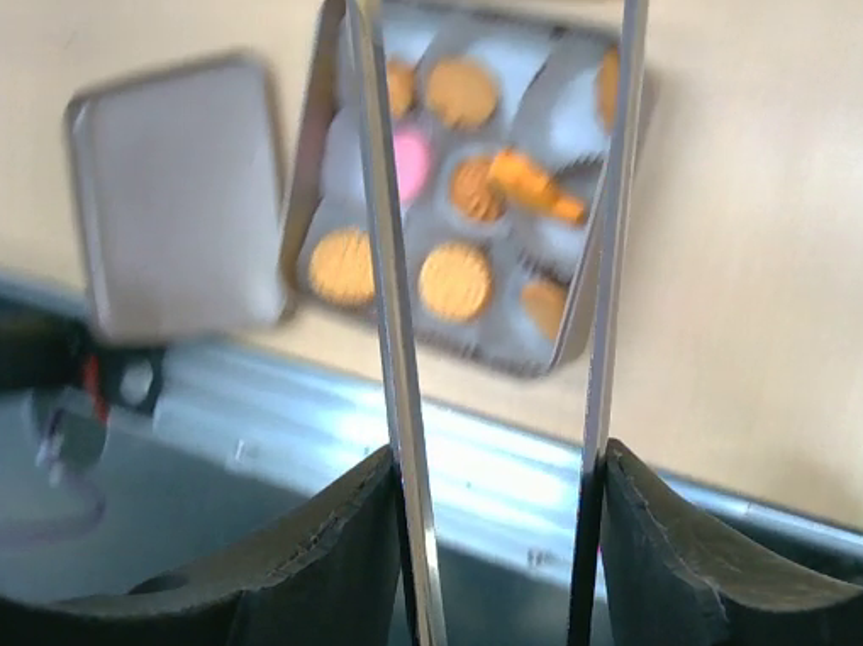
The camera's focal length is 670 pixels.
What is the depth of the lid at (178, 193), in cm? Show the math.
Real span ~ 18.7 cm
Opposite edges: (161, 71), (199, 334)
Apparent span = sqrt((199 - 161)**2 + (334 - 71)**2) = 266 px
Distance = focal length * real span / apparent span = 670 * 18.7 / 266 = 47.1 cm
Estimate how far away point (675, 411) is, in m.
0.387
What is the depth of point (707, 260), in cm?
36.8
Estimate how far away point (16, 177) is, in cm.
53.1
